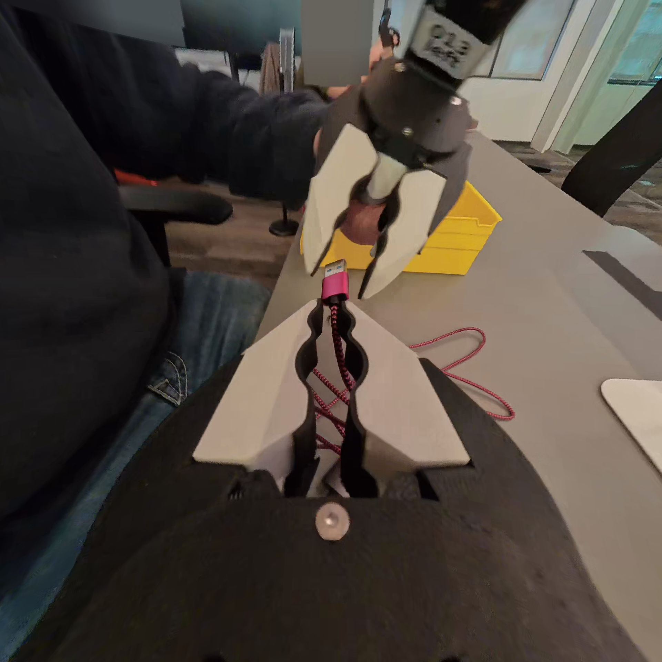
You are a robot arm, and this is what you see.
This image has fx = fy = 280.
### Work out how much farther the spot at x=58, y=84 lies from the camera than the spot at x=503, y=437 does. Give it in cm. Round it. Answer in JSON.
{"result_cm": 17}

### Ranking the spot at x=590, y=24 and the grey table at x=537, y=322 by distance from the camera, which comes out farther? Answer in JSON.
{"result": "spot at x=590, y=24"}

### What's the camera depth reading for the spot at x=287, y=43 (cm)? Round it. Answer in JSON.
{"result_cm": 139}

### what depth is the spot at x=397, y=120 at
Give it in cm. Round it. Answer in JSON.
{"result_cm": 17}

